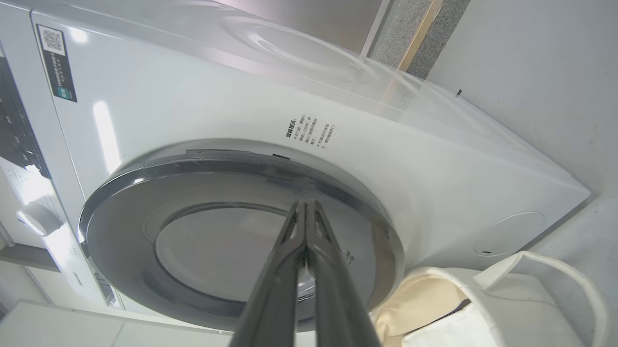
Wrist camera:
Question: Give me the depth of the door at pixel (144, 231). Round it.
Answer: The distance from the camera to the door at pixel (144, 231) is 0.33 metres.

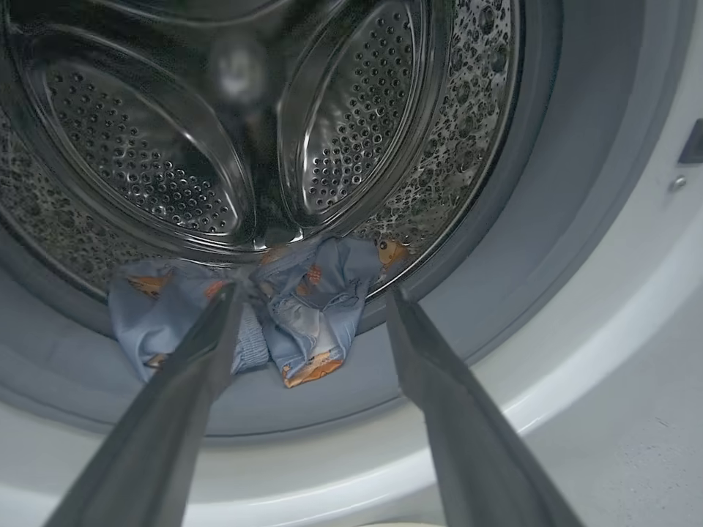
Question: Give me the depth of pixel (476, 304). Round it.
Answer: The distance from the camera to pixel (476, 304) is 0.21 metres.

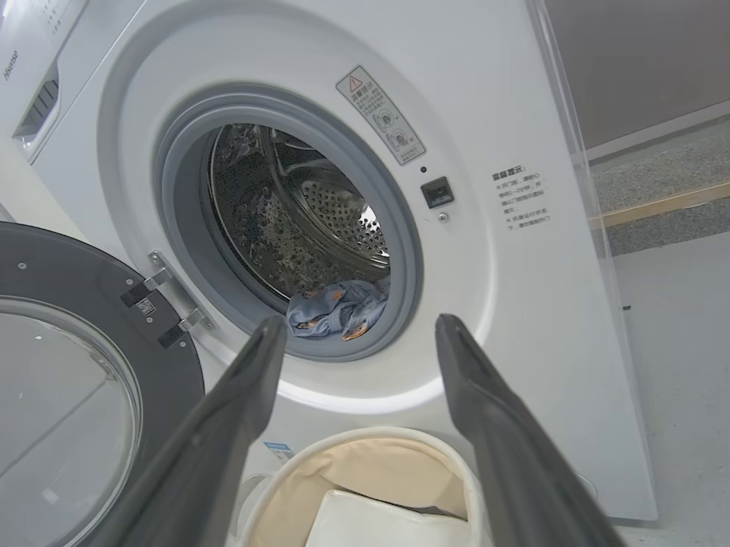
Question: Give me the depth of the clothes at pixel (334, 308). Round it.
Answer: The distance from the camera to the clothes at pixel (334, 308) is 0.54 metres.

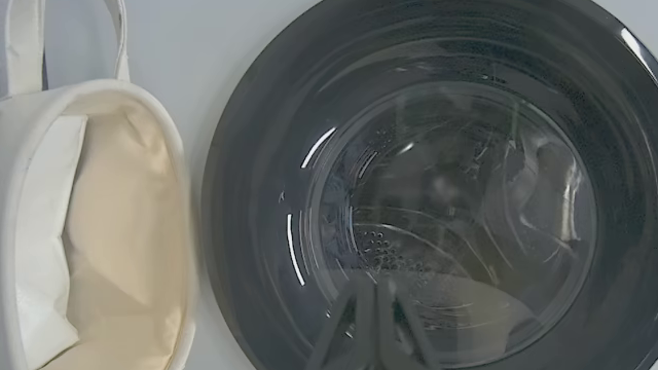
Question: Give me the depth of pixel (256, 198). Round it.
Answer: The distance from the camera to pixel (256, 198) is 0.52 metres.

